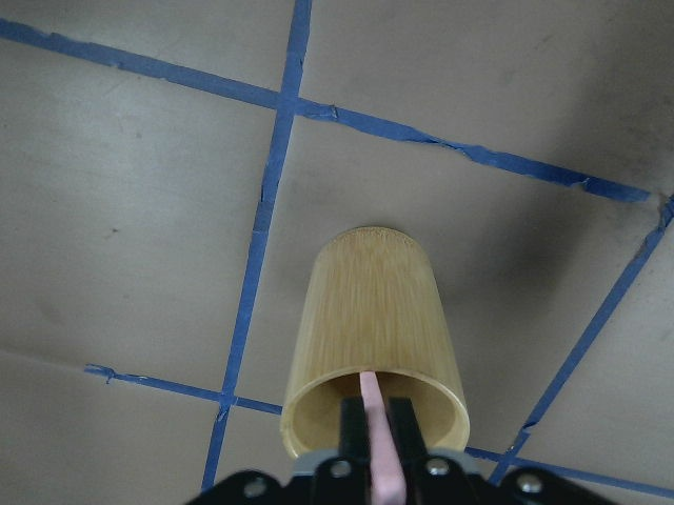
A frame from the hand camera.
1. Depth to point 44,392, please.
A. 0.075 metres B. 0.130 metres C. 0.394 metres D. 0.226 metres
C.
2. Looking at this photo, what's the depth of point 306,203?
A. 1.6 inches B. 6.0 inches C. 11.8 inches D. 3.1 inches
C.
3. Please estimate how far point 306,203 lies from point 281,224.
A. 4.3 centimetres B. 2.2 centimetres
B.
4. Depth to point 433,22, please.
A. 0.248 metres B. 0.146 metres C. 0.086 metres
A.
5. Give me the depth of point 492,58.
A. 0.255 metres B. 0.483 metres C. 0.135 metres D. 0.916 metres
A.
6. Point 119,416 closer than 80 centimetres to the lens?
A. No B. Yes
B.
